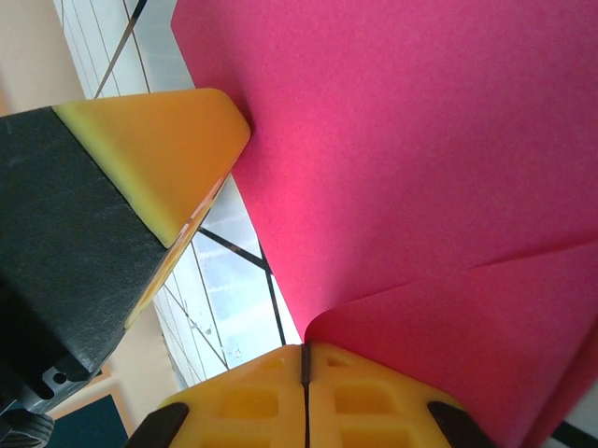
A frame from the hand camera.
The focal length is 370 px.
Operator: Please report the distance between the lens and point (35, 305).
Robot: 7.6 cm.
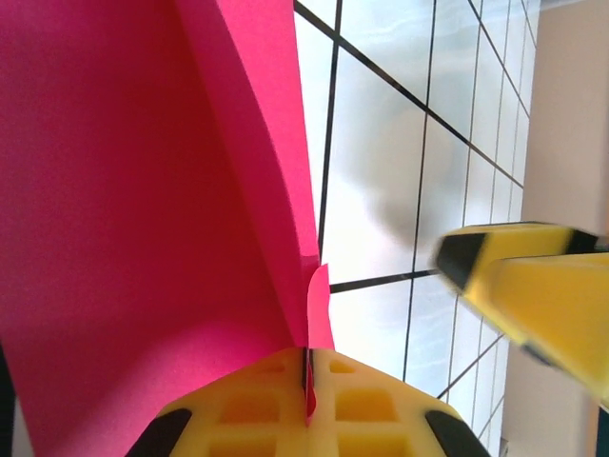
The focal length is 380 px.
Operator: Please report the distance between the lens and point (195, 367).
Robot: 10.7 cm.
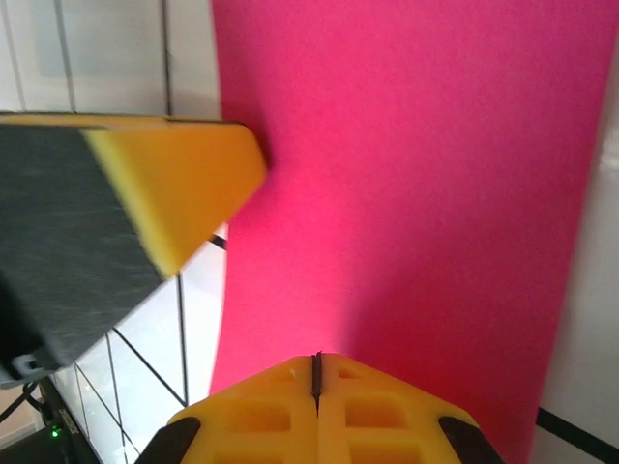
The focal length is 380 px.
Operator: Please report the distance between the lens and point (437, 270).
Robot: 7.8 cm.
